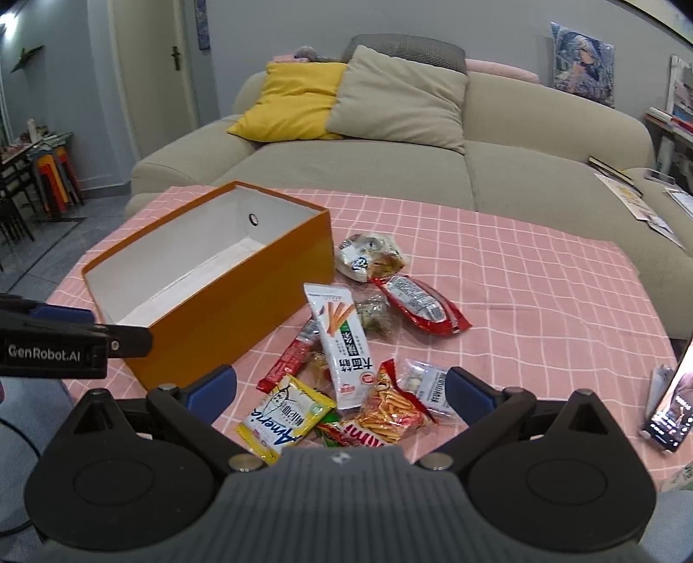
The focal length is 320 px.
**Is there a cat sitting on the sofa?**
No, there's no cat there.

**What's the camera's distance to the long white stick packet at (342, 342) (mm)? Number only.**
327

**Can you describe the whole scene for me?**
A pile of packaged snacks lies on a pink checked cloth next to an open, empty box with orange sides and a white inside. Behind it is a beige sofa with cushions, and black gripper parts reach in from the bottom of the view. A phone is at the right edge, and stools and a table can be seen in the background on the left.

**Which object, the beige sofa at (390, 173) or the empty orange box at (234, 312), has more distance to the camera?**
beige sofa

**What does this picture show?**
It shows a gripper's view of assorted snack packets and an empty box on a cloth-covered surface in front of a sofa.

